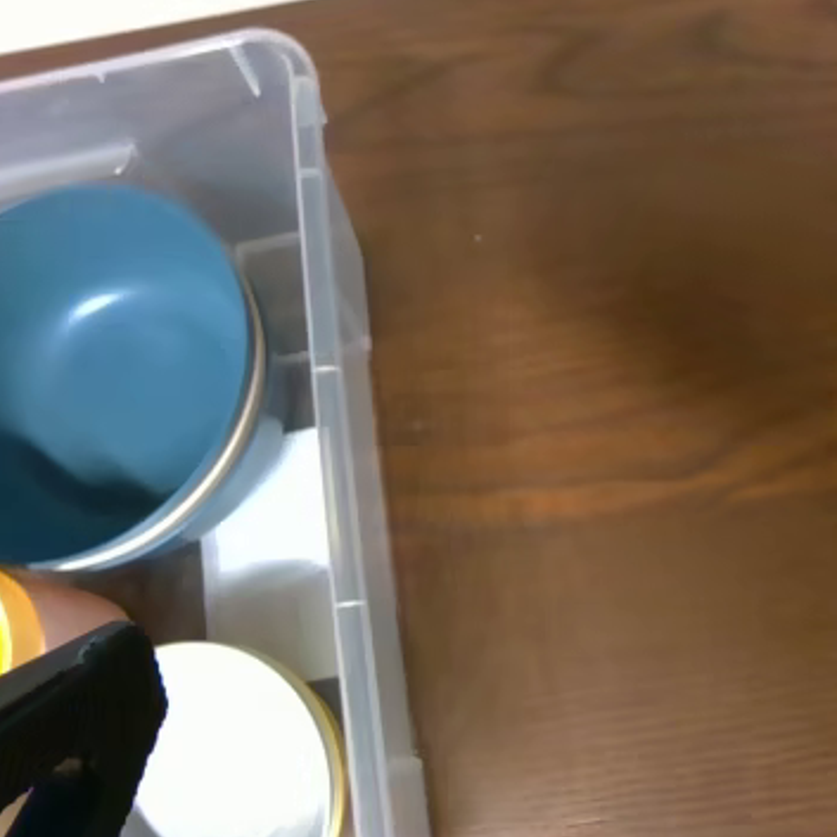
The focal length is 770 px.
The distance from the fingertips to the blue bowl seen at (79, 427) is 35.7 cm.
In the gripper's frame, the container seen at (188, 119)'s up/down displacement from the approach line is 5.0 cm up.
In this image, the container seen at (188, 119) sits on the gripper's left.
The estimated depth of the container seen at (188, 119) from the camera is 32.9 cm.
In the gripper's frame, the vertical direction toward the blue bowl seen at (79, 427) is down.
